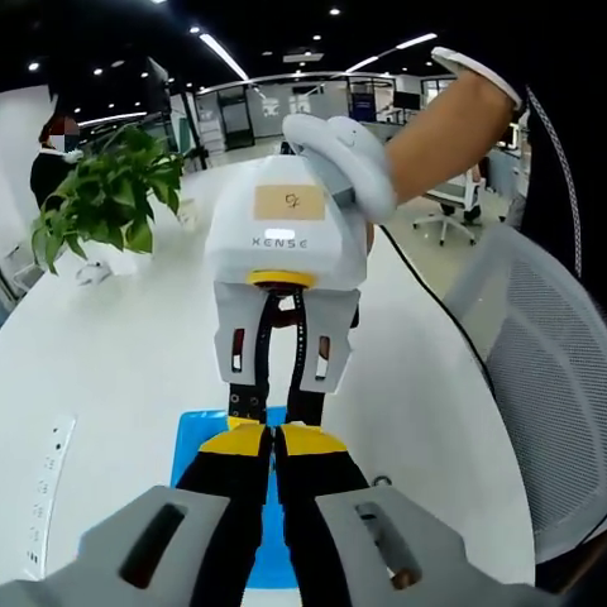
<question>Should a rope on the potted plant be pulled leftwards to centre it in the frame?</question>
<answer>no</answer>
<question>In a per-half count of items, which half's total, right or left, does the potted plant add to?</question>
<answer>left</answer>
